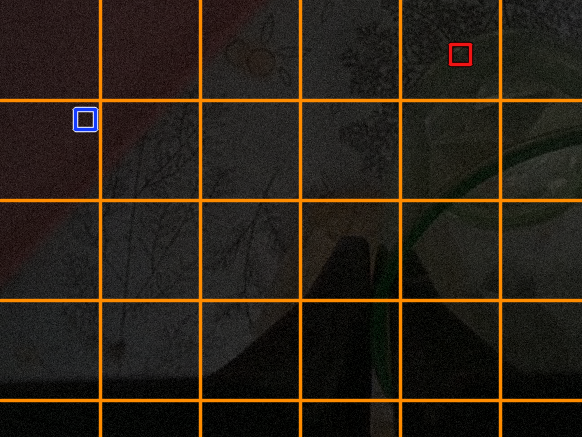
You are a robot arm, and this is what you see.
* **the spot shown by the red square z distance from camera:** 8.5 inches
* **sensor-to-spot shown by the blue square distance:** 9.6 inches
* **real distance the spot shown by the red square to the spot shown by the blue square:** 5.0 inches
